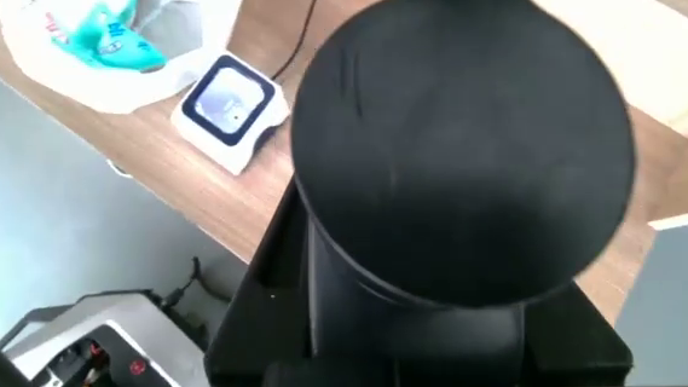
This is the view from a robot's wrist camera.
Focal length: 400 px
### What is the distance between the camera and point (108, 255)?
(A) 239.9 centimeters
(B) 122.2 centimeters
B

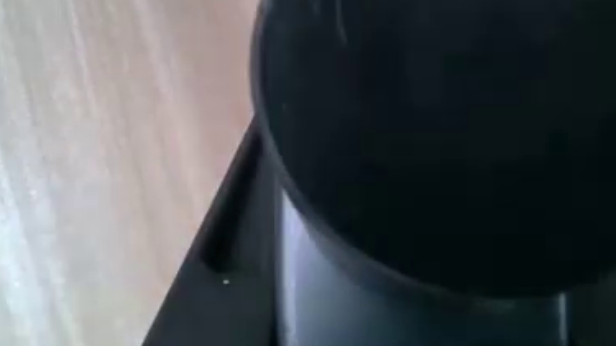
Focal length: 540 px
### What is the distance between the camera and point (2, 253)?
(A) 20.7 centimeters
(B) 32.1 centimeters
B

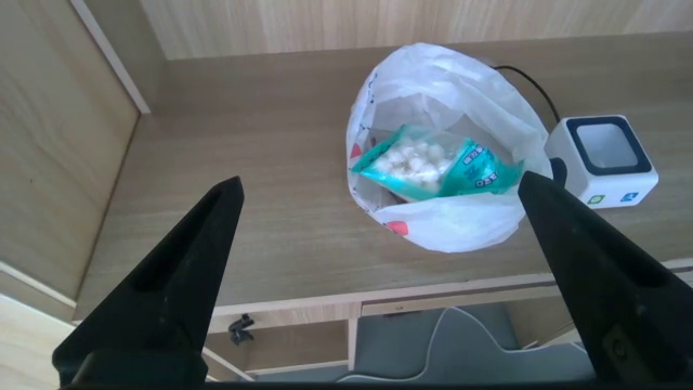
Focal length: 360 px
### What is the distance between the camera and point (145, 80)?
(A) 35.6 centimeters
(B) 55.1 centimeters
B

